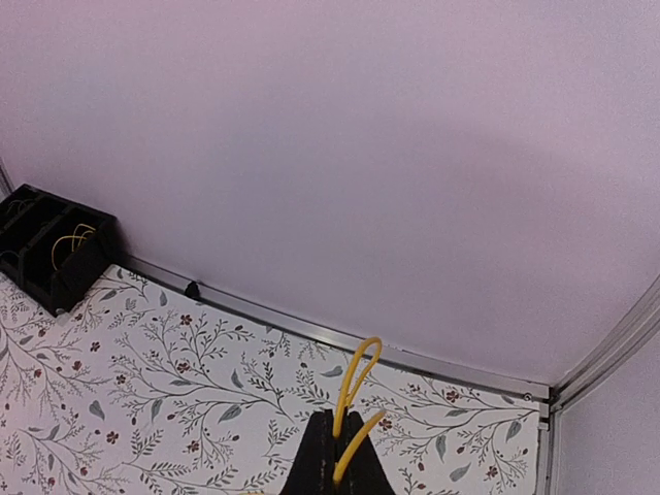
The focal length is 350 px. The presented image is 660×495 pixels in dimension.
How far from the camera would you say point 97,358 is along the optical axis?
0.397 m

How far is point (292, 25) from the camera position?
0.766 feet

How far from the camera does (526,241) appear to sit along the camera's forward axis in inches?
11.32

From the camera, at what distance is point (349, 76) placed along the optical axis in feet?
0.820

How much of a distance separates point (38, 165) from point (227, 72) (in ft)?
1.728

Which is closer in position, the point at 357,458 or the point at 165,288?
the point at 357,458

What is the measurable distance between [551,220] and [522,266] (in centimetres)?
6.0

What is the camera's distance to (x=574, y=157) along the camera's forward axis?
0.730 ft

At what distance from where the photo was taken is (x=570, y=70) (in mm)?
185

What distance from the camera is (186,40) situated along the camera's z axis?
0.266 m

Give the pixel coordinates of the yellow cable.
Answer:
[367, 340]

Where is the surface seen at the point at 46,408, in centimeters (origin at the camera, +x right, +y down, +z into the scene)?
(-38.1, 21.9, 32.8)

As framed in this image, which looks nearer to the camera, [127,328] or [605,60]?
[605,60]

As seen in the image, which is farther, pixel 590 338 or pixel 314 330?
pixel 314 330

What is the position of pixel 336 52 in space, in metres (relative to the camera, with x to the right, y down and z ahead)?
(0.004, -0.146, 0.239)

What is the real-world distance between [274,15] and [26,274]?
554 mm

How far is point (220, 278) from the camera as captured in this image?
0.498 m

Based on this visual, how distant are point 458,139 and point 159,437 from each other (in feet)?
1.427
